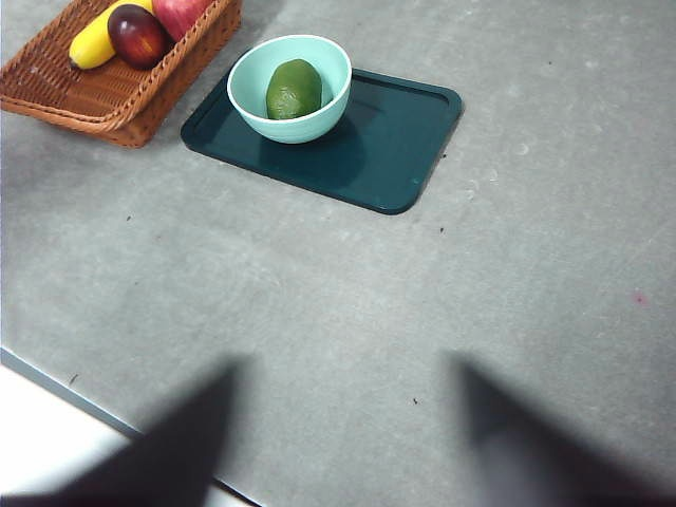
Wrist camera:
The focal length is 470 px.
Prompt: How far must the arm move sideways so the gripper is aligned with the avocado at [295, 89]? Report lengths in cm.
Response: 5 cm to the left.

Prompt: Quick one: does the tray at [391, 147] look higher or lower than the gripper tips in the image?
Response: Higher.

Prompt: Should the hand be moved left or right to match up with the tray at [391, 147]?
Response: Right.

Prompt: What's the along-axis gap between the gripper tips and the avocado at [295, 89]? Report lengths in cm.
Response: ~37 cm.

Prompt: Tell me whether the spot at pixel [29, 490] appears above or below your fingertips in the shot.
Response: Below.

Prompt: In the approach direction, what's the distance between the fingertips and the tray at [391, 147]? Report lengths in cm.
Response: ~37 cm.

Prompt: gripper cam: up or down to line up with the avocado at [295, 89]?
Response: Up.

